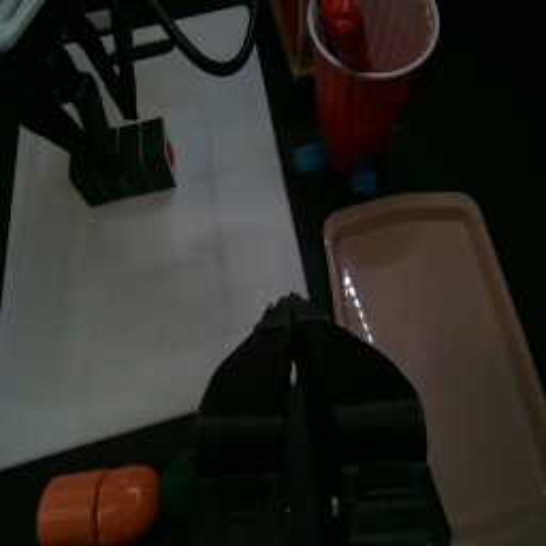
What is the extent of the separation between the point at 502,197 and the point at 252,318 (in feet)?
0.87

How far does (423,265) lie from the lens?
1.012 ft

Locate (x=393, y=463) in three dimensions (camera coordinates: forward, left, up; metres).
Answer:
(0.072, -0.026, -0.031)

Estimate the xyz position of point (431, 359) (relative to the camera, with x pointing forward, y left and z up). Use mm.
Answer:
(279, -132, -55)

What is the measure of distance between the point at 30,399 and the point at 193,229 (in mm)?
173

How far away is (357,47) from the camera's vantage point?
0.672 feet

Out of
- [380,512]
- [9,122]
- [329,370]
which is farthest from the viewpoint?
[9,122]

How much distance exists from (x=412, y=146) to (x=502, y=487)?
0.25 meters

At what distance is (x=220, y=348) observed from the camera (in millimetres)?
286

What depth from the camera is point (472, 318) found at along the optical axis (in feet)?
0.95

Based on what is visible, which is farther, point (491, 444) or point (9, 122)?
point (9, 122)

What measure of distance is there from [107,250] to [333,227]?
0.22 metres

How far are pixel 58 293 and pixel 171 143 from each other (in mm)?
157

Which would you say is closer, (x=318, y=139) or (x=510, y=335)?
(x=510, y=335)

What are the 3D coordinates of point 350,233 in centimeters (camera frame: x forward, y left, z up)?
(31.9, -7.2, 2.7)

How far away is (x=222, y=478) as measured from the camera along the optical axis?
0.07 meters

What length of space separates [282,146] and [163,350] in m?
0.20

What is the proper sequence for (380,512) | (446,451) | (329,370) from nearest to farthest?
(380,512) < (329,370) < (446,451)

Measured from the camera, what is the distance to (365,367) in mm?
87

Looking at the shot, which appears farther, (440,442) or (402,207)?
(402,207)

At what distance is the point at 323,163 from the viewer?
34.9cm

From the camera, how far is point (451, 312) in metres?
0.29

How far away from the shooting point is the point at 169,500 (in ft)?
0.73
